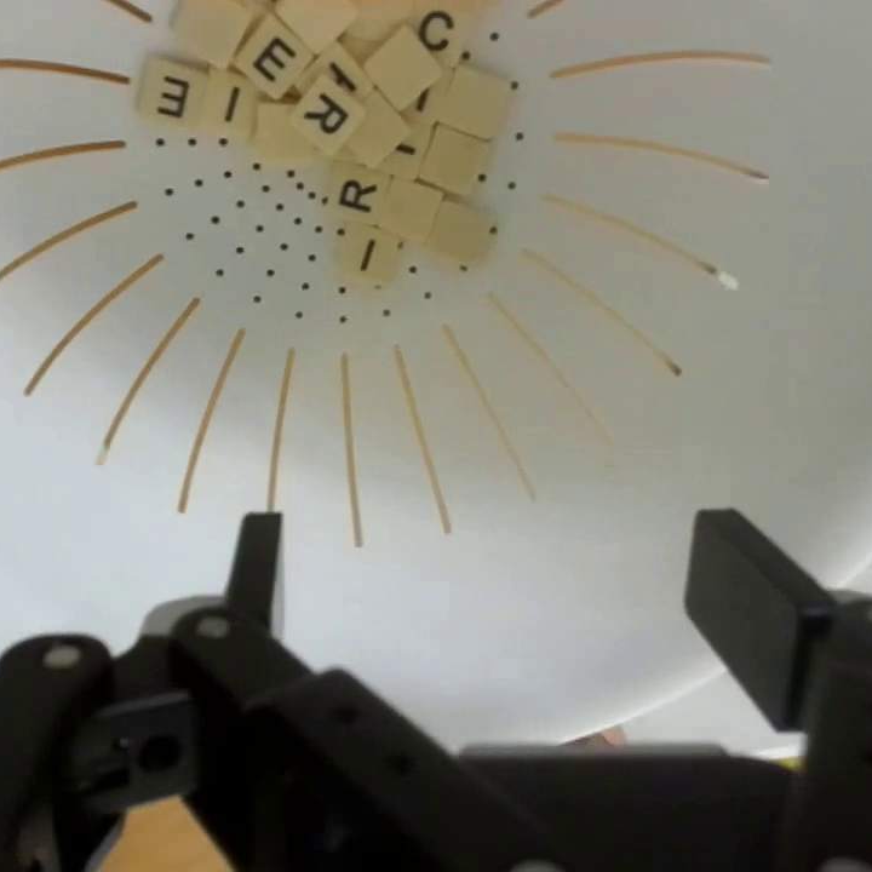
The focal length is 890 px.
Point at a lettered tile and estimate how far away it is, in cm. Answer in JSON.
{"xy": [331, 113], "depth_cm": 28.7}
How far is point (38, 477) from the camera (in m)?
0.223
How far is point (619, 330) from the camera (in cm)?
27.4
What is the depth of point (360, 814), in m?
0.081
